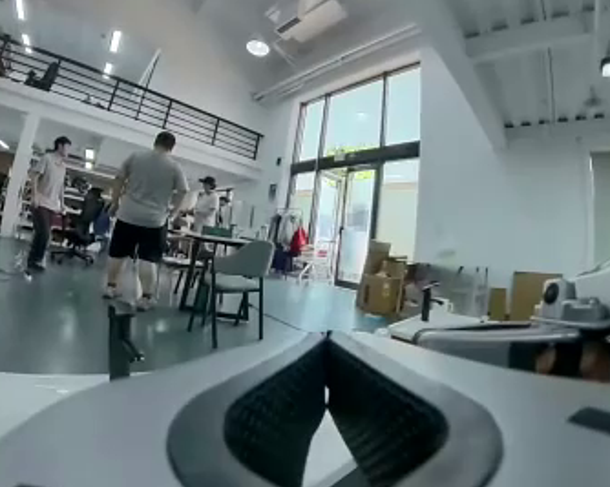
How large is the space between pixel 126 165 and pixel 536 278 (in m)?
4.68

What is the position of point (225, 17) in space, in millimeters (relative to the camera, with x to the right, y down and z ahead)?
(-2003, -5268, 5106)

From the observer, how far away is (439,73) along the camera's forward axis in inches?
148.29

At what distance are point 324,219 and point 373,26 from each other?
4201mm

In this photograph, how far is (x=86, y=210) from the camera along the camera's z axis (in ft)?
11.38

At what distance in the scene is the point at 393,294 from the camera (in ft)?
11.80

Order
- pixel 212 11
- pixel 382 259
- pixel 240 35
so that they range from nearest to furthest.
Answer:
pixel 382 259, pixel 212 11, pixel 240 35

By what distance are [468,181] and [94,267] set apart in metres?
5.67

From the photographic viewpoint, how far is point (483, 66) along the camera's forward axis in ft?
6.22

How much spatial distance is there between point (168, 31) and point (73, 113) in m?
2.96

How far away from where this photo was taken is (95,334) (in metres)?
1.76

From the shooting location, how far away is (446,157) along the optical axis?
3749mm

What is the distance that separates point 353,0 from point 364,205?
13.146 feet

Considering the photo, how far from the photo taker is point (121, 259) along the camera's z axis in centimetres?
245.1

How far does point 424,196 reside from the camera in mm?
4007

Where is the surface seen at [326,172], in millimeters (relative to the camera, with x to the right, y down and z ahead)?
(462, -1586, 5973)

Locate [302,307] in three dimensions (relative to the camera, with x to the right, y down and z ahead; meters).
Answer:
(-0.038, 0.811, 3.495)

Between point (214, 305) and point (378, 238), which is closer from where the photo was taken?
point (214, 305)

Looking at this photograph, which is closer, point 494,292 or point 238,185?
point 494,292

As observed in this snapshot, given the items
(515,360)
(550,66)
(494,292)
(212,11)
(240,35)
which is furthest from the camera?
(240,35)

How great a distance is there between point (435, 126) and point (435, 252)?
202.7 cm

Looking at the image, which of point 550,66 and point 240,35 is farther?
point 240,35

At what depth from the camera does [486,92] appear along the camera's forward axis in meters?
2.10
